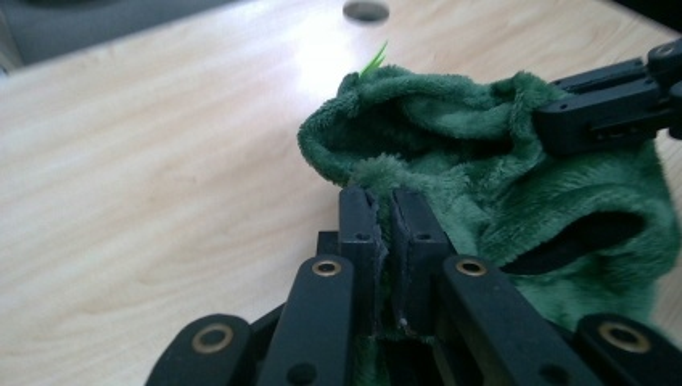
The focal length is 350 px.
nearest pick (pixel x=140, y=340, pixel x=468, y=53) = pixel x=140, y=340
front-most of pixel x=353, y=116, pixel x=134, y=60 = pixel x=353, y=116
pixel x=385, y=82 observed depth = 5.5 in
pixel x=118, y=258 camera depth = 8.1 in
